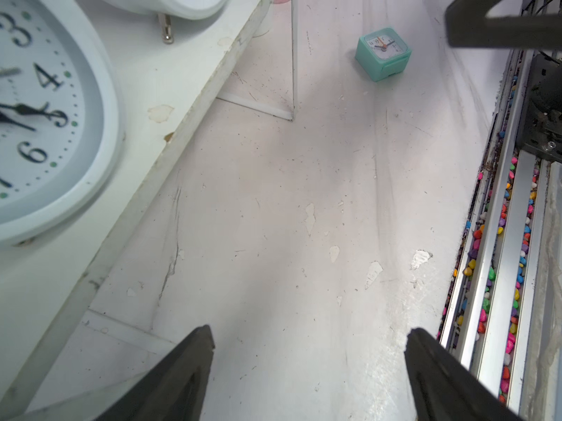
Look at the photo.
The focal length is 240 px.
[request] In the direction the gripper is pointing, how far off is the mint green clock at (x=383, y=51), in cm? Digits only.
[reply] 34.8
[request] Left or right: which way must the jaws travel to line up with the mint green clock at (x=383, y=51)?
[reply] right
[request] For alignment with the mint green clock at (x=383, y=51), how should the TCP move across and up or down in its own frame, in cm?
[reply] right by 10.3, up by 12.4
